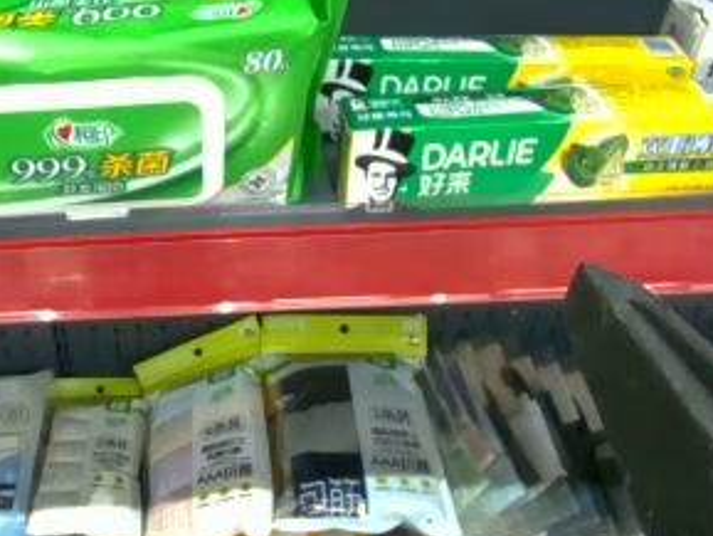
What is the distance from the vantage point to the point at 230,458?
718 millimetres

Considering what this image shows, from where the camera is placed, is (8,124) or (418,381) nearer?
(8,124)

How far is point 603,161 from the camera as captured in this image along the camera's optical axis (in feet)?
1.44

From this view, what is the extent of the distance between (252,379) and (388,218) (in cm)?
39.8

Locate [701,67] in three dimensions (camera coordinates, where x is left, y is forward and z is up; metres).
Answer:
(-0.178, 0.481, 0.105)

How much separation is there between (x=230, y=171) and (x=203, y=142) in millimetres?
25

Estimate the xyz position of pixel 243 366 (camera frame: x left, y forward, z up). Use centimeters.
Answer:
(11.1, 77.8, -9.6)

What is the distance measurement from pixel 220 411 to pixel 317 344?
0.420 feet

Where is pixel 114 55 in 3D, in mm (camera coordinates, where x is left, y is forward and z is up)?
(94, 306, 83)

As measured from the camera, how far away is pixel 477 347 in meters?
0.95

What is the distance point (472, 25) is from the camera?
2.189ft

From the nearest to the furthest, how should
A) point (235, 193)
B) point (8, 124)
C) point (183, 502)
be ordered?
point (8, 124)
point (235, 193)
point (183, 502)

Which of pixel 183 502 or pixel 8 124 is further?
pixel 183 502

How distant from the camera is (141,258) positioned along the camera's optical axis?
1.235ft

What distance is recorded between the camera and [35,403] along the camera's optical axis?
74.9 cm

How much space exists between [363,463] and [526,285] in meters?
0.34

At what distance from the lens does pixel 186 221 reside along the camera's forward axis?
0.38 m

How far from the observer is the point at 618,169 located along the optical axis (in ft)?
1.46

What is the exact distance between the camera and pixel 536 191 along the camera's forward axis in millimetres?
436

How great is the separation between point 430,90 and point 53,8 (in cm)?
19.2

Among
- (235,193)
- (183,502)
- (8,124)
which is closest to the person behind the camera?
(8,124)

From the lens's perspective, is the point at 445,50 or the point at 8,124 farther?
the point at 445,50

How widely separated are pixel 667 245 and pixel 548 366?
53.1 centimetres
